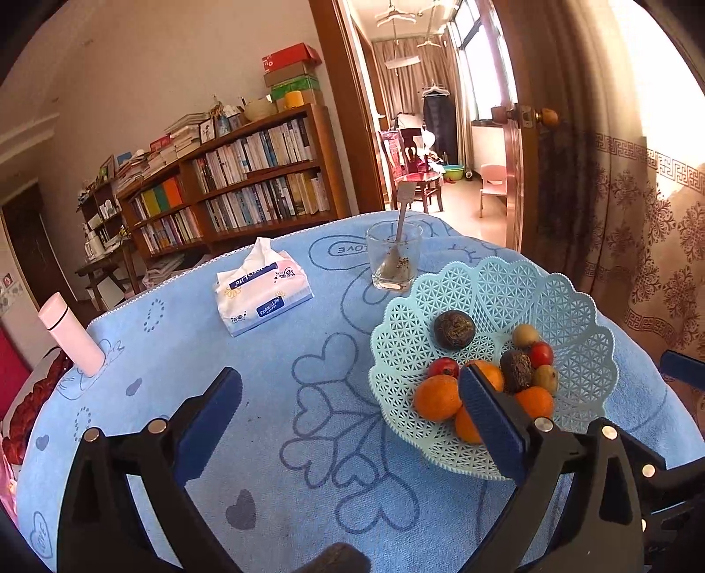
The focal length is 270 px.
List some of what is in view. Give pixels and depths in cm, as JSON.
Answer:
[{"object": "blue cloth", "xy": [273, 366], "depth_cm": 28.2}]

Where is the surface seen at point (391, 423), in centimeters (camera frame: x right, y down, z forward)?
(2.7, 8.6, 16.0)

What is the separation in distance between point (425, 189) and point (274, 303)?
8.337ft

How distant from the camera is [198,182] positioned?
129.1 centimetres

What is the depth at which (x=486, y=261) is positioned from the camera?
10.07 inches

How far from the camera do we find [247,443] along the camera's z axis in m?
0.210

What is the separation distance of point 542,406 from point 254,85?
1.526m

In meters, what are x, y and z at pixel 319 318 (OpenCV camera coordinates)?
(-0.037, 0.034, 0.331)

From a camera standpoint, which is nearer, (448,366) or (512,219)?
(448,366)

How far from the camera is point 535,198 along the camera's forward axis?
1.755ft

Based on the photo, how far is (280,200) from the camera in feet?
4.211

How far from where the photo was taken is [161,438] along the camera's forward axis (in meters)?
0.056

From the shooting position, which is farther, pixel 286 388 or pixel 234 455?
pixel 286 388

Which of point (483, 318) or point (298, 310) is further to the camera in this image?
point (298, 310)

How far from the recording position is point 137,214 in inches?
60.00

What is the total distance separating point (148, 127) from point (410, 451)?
212.2 centimetres

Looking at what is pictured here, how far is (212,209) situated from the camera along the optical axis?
4.513ft

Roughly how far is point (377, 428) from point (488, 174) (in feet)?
9.658
